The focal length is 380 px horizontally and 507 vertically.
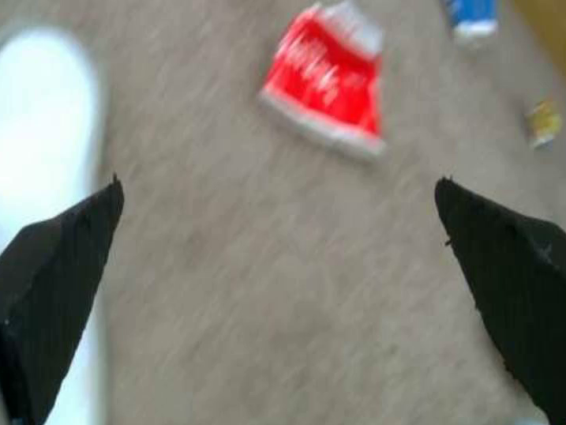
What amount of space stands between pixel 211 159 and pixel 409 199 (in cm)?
25.6

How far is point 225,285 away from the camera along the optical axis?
1.035 ft

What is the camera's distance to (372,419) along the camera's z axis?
1.150ft

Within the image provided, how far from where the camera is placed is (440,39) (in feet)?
2.156

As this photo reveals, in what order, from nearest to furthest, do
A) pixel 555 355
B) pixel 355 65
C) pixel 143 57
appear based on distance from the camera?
pixel 555 355 → pixel 143 57 → pixel 355 65

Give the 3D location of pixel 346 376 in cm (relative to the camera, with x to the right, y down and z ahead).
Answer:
(5.6, 10.9, 35.0)

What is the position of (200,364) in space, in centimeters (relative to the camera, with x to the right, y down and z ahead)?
(-6.2, 8.5, 28.6)

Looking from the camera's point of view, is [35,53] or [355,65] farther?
[355,65]

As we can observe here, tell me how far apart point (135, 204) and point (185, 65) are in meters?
0.125

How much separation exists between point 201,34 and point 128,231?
18.4 cm

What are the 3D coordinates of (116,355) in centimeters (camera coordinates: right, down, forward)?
(-11.3, 7.3, 25.4)

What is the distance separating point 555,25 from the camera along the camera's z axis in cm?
92.5

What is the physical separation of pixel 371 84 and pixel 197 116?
0.217 meters

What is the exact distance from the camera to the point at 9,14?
0.287 metres

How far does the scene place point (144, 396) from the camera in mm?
258

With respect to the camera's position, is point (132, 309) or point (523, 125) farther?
point (523, 125)

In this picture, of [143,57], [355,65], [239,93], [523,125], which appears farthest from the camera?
[523,125]

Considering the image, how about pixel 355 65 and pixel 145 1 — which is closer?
pixel 145 1

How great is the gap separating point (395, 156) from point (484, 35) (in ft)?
1.189

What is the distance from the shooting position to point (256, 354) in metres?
0.311

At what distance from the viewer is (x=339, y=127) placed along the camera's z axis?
429 mm

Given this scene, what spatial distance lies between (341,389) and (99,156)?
0.250m

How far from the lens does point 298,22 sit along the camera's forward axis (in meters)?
0.415
